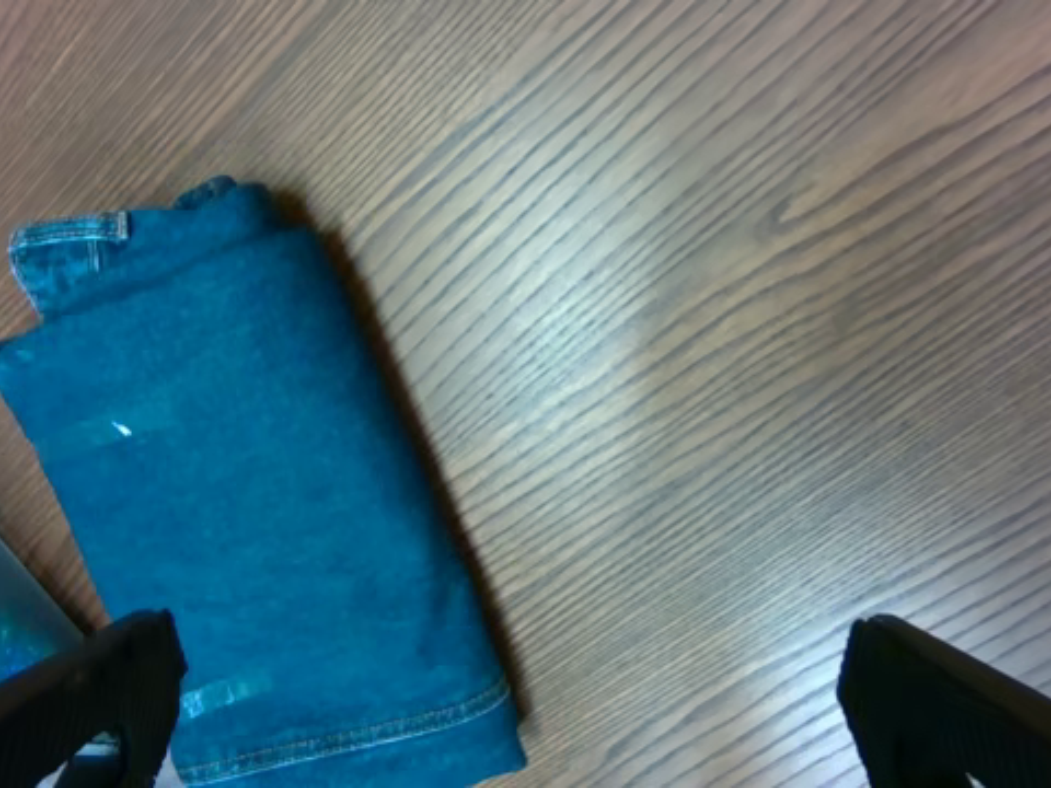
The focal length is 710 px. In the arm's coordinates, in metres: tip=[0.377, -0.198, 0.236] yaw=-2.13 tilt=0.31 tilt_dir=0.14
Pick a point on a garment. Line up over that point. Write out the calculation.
Garment: pixel (189, 384)
Spot straight below the gripper: (620, 367)
Gap right in the picture ≈ -0.183 m
Gap up in the picture ≈ -0.005 m
Picture right, in the arm's axes = (cos(yaw), sin(yaw)) = (cos(-2.13), sin(-2.13)) = (-0.531, -0.848)
Picture up, in the arm's axes = (-sin(yaw), cos(yaw)) = (0.848, -0.531)
Move = gap right × picture right + gap up × picture up = -0.183 × (-0.531, -0.848) + (-0.005) × (0.848, -0.531) = (0.093, 0.158) m
Goal = tip + move = (0.377, -0.198) + (0.093, 0.158) = (0.470, -0.040) m
Length of the move = √(0.093² + 0.158²) = 0.183 m
Lined up already (within 0.02 m)? 0.183 ≥ 0.02, so no
